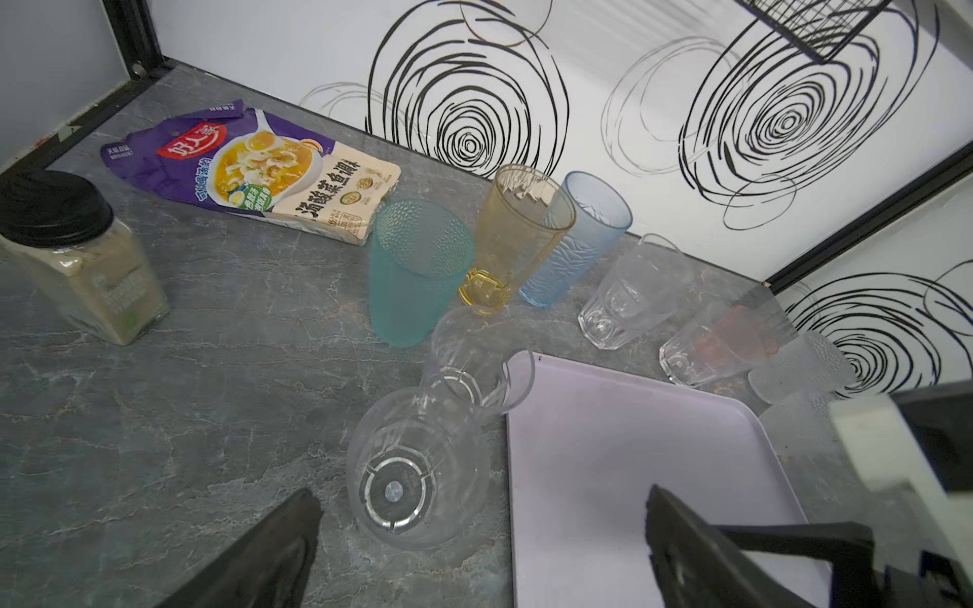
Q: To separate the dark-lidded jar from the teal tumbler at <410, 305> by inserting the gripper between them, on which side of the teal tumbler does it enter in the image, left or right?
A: Left
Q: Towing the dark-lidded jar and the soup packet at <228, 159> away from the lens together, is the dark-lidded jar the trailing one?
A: Yes
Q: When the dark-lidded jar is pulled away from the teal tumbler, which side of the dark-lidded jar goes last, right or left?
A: Right
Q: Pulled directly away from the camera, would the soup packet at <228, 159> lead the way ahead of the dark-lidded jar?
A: Yes
